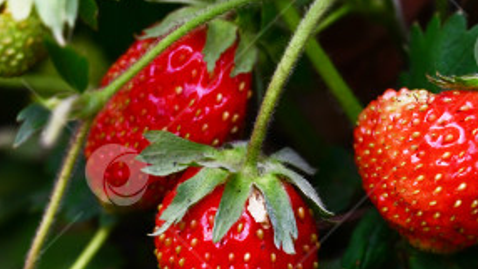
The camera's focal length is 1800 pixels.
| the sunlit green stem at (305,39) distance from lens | 318 mm |
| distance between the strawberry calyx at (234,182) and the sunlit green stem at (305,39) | 28 mm |
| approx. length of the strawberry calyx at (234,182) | 34 mm |
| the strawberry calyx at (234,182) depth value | 319 mm |
